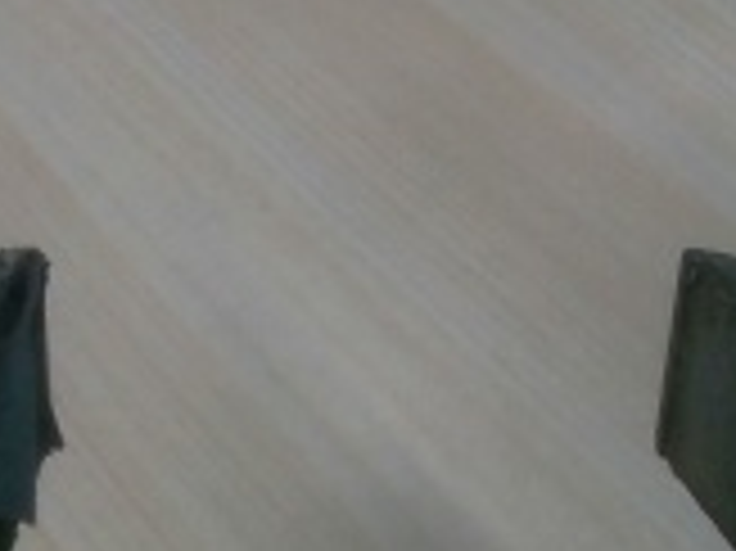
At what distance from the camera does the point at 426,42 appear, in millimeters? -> Close to 191 mm.
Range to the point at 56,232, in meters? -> Roughly 0.166 m.
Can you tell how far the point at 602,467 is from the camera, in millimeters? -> That's 150 mm.
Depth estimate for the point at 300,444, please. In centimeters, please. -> It's 14.9 cm away.
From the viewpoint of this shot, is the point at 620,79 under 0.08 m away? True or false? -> false
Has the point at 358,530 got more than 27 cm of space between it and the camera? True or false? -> false
